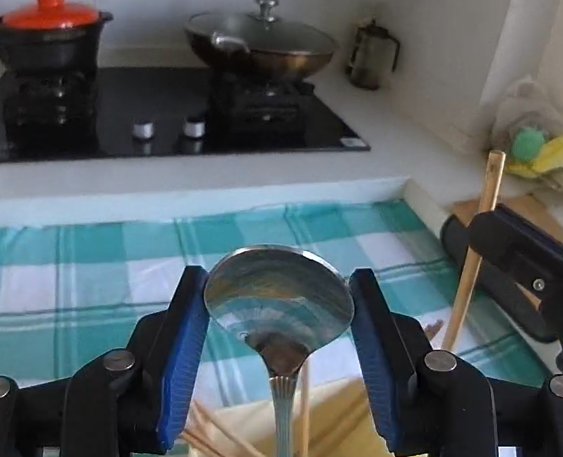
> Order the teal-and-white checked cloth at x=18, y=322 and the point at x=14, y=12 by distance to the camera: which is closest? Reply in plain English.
Looks like the teal-and-white checked cloth at x=18, y=322.
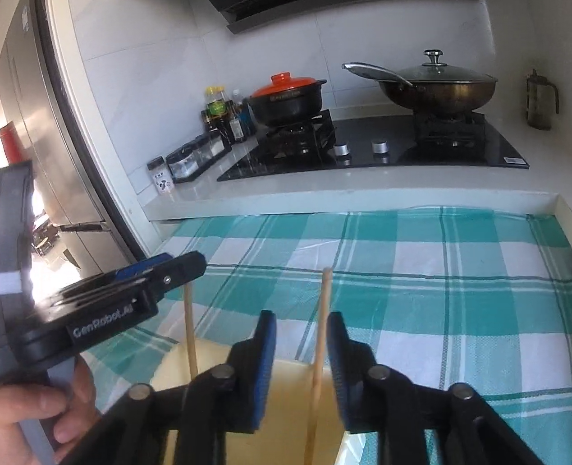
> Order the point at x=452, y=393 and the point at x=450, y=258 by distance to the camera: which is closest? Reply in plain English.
Looks like the point at x=452, y=393.
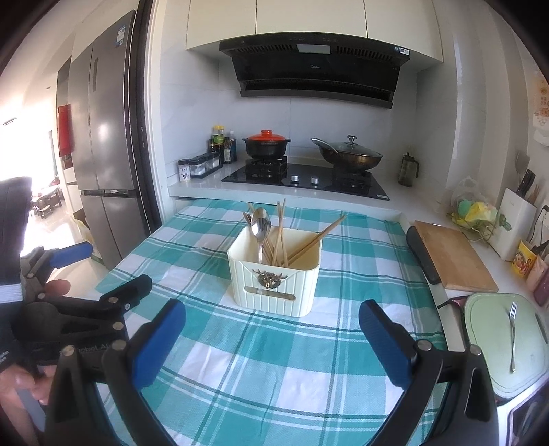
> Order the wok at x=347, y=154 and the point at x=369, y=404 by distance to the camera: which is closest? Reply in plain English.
Looks like the point at x=369, y=404.
